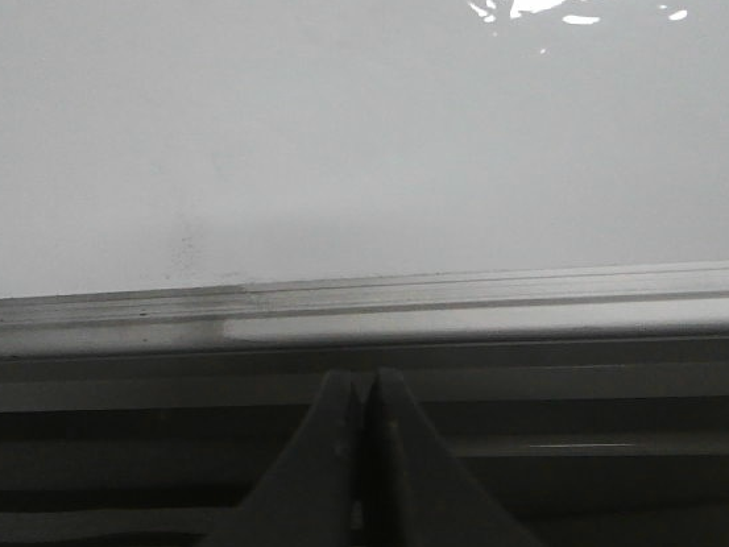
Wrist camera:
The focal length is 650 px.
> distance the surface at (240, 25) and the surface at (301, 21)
~2.1 centimetres
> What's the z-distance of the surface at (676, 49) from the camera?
~18.8 centimetres
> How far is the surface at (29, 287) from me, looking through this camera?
~21.9 centimetres
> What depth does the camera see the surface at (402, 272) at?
~19.8 centimetres
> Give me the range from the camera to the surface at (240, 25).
~21.1 centimetres
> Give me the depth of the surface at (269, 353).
~20.0 centimetres
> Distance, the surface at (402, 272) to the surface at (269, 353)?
~4.8 centimetres
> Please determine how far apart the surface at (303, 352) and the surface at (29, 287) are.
~9.8 centimetres
